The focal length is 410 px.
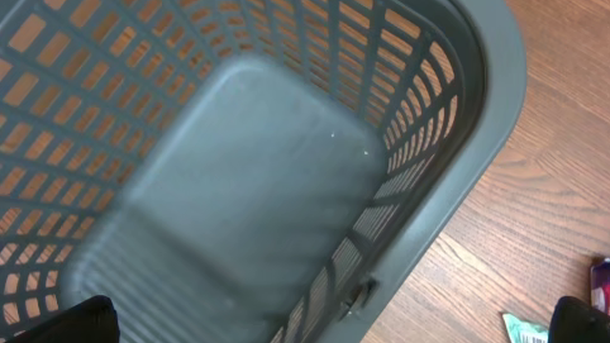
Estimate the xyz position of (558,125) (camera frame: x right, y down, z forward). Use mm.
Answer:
(290, -52, 454)

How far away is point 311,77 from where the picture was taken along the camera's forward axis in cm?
45.0

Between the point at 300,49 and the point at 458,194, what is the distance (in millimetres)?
261

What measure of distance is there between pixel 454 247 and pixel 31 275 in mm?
450

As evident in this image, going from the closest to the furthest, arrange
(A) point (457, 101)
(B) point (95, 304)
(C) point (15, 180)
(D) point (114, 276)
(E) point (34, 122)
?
(B) point (95, 304), (A) point (457, 101), (E) point (34, 122), (C) point (15, 180), (D) point (114, 276)

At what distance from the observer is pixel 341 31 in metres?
0.306

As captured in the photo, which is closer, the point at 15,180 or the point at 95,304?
the point at 95,304

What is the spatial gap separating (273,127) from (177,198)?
0.444 feet

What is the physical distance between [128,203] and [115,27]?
0.216 metres

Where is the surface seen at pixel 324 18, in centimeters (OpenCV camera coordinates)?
(1.5, -11.7, 31.3)

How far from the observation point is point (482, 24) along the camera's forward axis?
201mm

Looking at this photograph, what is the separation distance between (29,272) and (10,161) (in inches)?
5.82

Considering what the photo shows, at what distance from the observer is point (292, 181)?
46.1cm

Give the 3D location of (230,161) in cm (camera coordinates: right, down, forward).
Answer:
(-8.3, -1.1, 47.2)

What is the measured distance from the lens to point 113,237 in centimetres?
47.3

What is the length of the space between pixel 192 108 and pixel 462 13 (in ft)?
1.126

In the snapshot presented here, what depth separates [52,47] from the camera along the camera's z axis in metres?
0.314

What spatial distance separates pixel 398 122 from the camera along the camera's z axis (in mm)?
371

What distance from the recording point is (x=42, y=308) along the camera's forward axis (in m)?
0.434

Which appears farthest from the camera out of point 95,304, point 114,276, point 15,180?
point 114,276

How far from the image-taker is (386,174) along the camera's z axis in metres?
0.439

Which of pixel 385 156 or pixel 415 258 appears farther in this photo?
pixel 385 156
